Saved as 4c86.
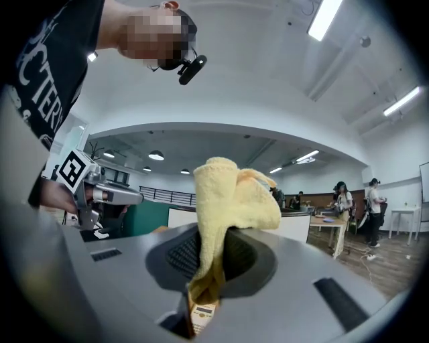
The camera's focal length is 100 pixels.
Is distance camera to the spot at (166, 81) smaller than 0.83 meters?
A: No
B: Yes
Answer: A
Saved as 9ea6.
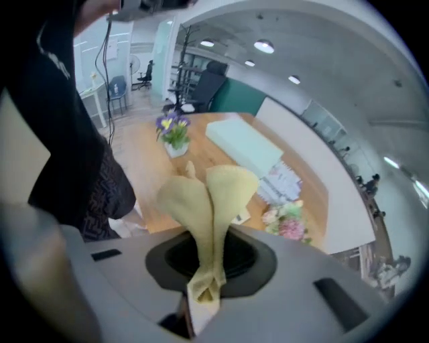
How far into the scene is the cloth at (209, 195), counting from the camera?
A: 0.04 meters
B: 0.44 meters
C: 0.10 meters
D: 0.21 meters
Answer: C
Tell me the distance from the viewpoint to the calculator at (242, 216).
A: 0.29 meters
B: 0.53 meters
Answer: A
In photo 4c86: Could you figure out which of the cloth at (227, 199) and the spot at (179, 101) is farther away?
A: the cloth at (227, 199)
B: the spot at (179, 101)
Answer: B
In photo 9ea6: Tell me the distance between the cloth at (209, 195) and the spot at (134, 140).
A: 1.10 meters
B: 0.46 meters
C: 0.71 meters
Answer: B
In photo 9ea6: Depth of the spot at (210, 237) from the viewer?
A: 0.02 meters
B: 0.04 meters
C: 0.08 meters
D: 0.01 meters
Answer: C
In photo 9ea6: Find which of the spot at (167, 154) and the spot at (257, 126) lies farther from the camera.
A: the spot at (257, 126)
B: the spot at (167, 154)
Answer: A
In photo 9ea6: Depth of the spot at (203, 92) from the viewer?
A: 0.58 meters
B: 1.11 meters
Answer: B
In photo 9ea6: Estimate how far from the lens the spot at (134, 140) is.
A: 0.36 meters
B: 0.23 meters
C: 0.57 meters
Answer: A
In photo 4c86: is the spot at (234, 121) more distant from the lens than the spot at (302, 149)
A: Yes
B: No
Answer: B
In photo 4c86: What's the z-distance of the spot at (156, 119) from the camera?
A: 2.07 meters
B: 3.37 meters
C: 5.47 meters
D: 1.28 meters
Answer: D
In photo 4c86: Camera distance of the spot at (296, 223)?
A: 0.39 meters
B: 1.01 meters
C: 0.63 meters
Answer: B
